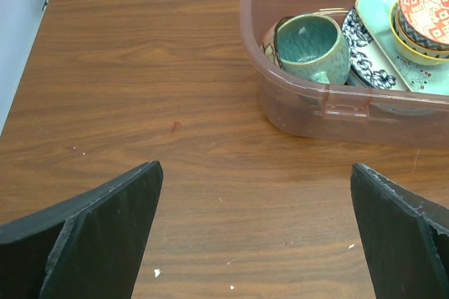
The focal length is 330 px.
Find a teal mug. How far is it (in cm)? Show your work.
Position in the image: (313, 50)
Opposite edges: (275, 49), (348, 49)
Size in pixels = 348 - 275 = 73 px
Physical size: about 9.2 cm
Depth = focal length * physical size / size in pixels = 330 * 9.2 / 73 = 41.6 cm
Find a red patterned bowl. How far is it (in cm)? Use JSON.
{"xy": [443, 4], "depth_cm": 45.4}
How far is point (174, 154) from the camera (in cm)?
44.2
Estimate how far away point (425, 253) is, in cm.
7.8
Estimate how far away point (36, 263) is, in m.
0.069
